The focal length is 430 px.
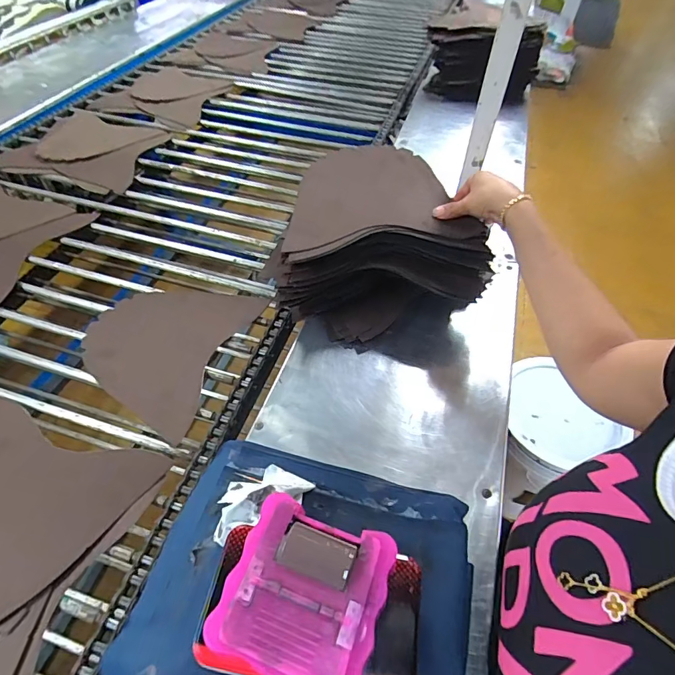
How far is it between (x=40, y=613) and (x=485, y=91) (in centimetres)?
77.0

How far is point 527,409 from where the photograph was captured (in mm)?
992

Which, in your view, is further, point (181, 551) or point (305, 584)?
point (181, 551)

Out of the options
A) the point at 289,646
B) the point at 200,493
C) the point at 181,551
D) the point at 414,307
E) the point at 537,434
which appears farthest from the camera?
the point at 537,434

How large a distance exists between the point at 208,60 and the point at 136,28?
0.48m

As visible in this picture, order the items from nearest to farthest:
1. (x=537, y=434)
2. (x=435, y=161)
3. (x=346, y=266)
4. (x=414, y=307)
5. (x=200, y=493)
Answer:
(x=200, y=493) < (x=346, y=266) < (x=414, y=307) < (x=537, y=434) < (x=435, y=161)

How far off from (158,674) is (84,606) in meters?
0.11

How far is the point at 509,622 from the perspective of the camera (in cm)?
27.0

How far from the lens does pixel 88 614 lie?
1.321 ft

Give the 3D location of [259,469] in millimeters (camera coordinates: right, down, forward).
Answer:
(-88, 148, 479)

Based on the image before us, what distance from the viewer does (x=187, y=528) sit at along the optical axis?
0.44 metres

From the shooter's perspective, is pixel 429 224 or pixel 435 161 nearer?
pixel 429 224

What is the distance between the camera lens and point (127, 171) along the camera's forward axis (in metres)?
0.91

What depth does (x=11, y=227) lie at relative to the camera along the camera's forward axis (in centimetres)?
77.4

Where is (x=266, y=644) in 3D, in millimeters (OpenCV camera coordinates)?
(-46, 198, 274)

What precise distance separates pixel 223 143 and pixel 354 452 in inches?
32.66

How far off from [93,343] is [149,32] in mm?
1454

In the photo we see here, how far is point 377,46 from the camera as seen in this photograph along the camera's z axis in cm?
143.4

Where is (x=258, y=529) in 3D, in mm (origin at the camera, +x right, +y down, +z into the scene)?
(-59, 145, 321)

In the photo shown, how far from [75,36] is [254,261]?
1.34 metres

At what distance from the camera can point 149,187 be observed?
884mm

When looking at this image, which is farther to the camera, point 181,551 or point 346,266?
point 346,266

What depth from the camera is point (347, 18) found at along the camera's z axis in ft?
5.34
